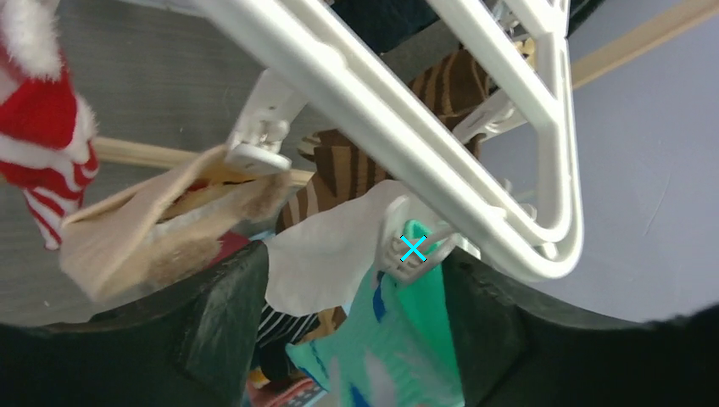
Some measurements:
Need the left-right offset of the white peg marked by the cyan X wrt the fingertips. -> Right by 0.9 inches.
